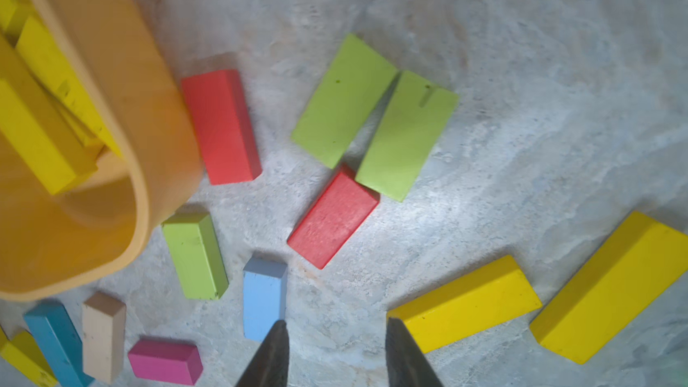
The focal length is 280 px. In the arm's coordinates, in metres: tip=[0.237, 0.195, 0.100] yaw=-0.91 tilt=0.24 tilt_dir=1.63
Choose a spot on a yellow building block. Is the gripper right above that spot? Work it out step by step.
Yellow building block: pixel (47, 147)
Going straight down, the gripper lands at: (365, 218)
Error right in the picture ≈ -0.178 m
Error up in the picture ≈ 0.038 m
Picture right, in the arm's axes = (cos(yaw), sin(yaw)) = (cos(-0.91), sin(-0.91)) = (0.614, -0.790)
Picture up, in the arm's axes = (-sin(yaw), cos(yaw)) = (0.790, 0.614)
Move = error right · picture right + error up · picture up = -0.178 · (0.614, -0.790) + 0.038 · (0.790, 0.614) = (-0.079, 0.164) m
Target = tip + move = (0.237, 0.195) + (-0.079, 0.164) = (0.158, 0.359) m
Distance to move = √((-0.079)² + 0.164²) = 0.182 m
Lined up (within 0.02 m)? 0.182 ≥ 0.02, so no
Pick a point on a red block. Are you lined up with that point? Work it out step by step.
Red block: pixel (214, 94)
Going straight down, the gripper lands at: (365, 218)
Error right in the picture ≈ -0.087 m
Error up in the picture ≈ 0.065 m
Picture right, in the arm's axes = (cos(yaw), sin(yaw)) = (cos(-0.91), sin(-0.91)) = (0.614, -0.790)
Picture up, in the arm's axes = (-sin(yaw), cos(yaw)) = (0.790, 0.614)
Move = error right · picture right + error up · picture up = -0.087 · (0.614, -0.790) + 0.065 · (0.790, 0.614) = (-0.002, 0.109) m
Target = tip + move = (0.237, 0.195) + (-0.002, 0.109) = (0.235, 0.304) m
Distance to move = √((-0.002)² + 0.109²) = 0.109 m
Lined up (within 0.02 m)? 0.109 ≥ 0.02, so no
